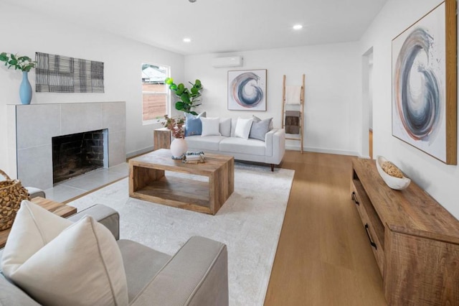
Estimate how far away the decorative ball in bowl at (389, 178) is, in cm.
203.7
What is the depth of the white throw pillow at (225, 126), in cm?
500.0
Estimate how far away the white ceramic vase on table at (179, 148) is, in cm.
315.4
